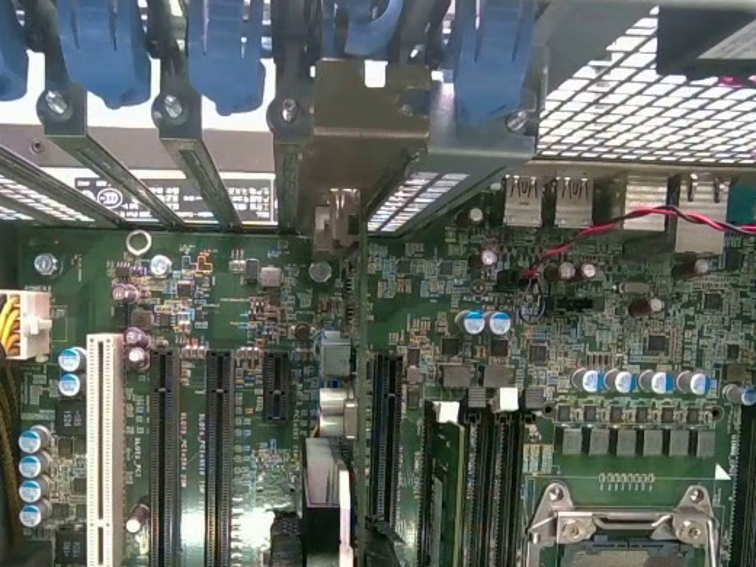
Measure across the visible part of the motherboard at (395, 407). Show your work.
True size ~ 27.7 cm
Opposite edges: (22, 369), (745, 443)
Apparent size = sqrt((745 - 22)**2 + (443 - 369)**2) = 727 px
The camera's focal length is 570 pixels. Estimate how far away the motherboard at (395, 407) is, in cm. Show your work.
Depth = focal length * true size / apparent size = 570 * 27.7 / 727 = 21.7 cm
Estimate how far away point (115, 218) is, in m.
0.192
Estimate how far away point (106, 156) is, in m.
0.116
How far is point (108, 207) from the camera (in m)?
0.174
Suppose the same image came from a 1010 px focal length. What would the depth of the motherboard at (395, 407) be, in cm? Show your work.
Depth = focal length * true size / apparent size = 1010 * 27.7 / 727 = 38.5 cm
